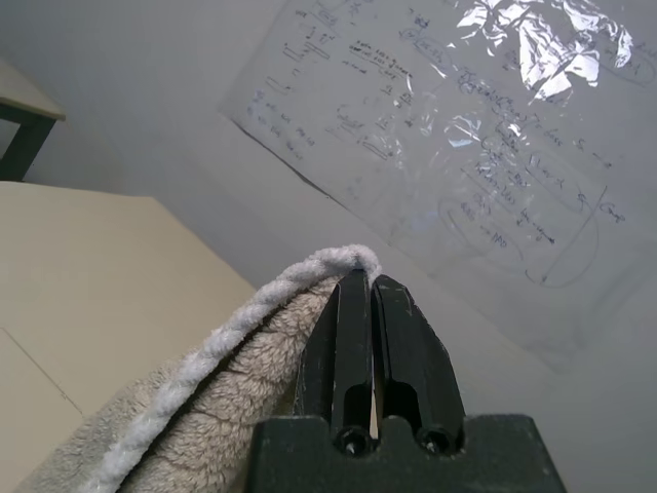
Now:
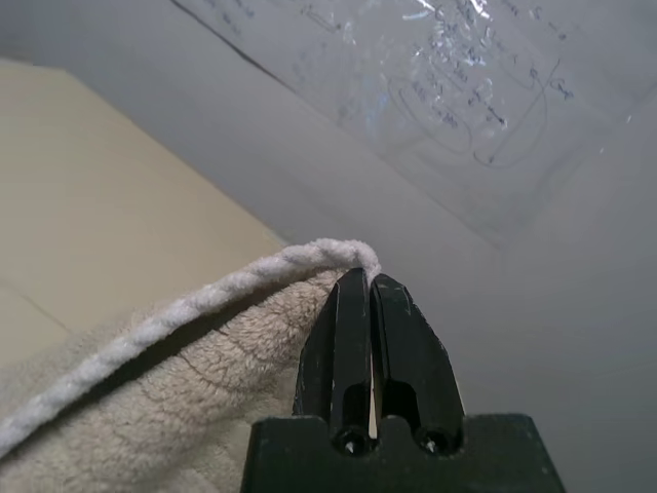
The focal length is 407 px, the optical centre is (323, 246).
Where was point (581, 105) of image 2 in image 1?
[634, 227]
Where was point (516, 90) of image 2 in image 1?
[565, 213]
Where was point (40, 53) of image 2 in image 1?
[128, 173]
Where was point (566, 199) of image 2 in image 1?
[628, 321]
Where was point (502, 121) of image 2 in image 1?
[552, 241]
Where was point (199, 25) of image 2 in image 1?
[265, 151]
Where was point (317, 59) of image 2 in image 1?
[370, 181]
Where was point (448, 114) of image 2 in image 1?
[496, 233]
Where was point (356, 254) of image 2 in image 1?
moved
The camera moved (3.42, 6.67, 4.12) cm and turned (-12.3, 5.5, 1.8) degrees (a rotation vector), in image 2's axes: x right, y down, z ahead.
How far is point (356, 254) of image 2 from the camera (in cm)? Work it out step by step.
Match in image 1: it moved, so can't triangulate
Estimated depth ≈ 13.4 cm
